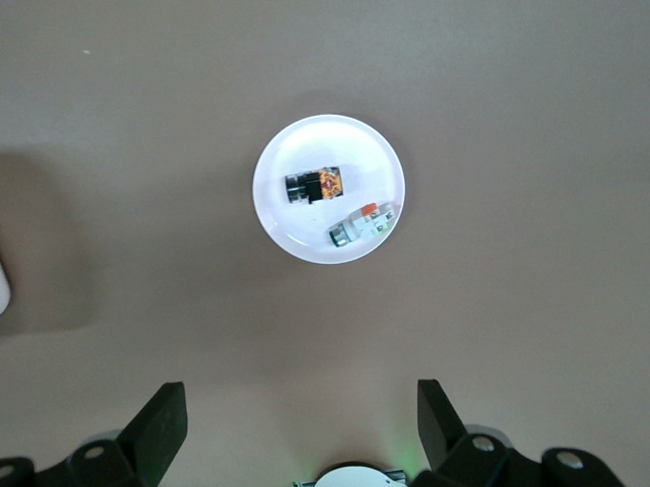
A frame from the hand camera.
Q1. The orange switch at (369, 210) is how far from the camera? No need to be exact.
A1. Close to 49 cm.

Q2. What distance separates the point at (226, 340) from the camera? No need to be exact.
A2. It's roughly 58 cm from the lens.

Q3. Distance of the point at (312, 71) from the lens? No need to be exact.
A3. Somewhere near 45 cm.

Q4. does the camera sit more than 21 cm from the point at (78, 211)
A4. Yes

